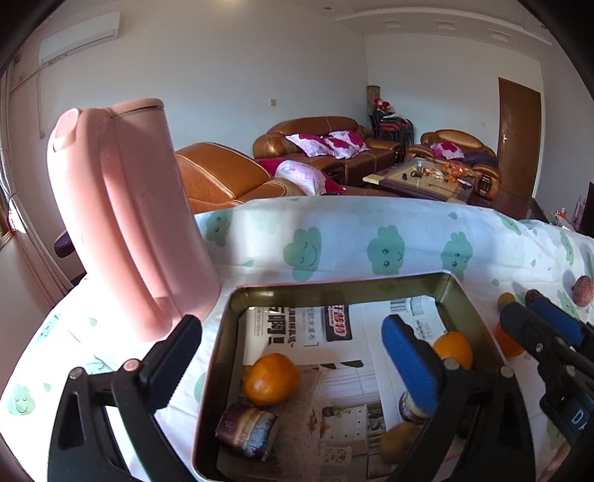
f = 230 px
- closer: the spot at x=265, y=443 or the spot at x=365, y=157: The spot at x=265, y=443
- closer: the spot at x=255, y=163 or the spot at x=380, y=248: The spot at x=380, y=248
- closer: the spot at x=307, y=328 or the spot at x=382, y=114: The spot at x=307, y=328
- est. distance the spot at x=265, y=443 to the spot at x=373, y=242: 22.2 centimeters
- the spot at x=373, y=242 distance from viewpoint: 24.6 centimeters
- direct distance the spot at x=365, y=157–the spot at x=255, y=163: 186.9 centimeters
